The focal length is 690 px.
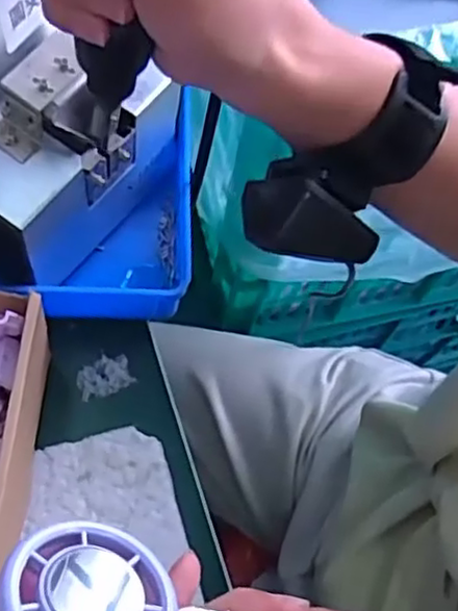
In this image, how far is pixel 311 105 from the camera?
278 millimetres

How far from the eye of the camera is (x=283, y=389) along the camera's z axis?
55.6cm

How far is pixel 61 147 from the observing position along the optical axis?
328 mm

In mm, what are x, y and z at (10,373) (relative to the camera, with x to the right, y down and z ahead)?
(-104, 32, 312)

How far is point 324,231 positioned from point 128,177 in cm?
12.3

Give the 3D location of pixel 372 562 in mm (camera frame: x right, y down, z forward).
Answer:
(88, 166, 446)

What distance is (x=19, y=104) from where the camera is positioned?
1.037 ft

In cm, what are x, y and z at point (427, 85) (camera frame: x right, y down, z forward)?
(7.3, -8.2, 29.8)

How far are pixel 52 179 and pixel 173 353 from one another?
0.275 meters

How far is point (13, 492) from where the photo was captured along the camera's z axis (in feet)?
1.084

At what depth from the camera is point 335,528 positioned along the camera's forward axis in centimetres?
49.0

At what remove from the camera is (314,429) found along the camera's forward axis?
543mm

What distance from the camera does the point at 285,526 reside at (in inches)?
20.77

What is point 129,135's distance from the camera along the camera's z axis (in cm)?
35.0
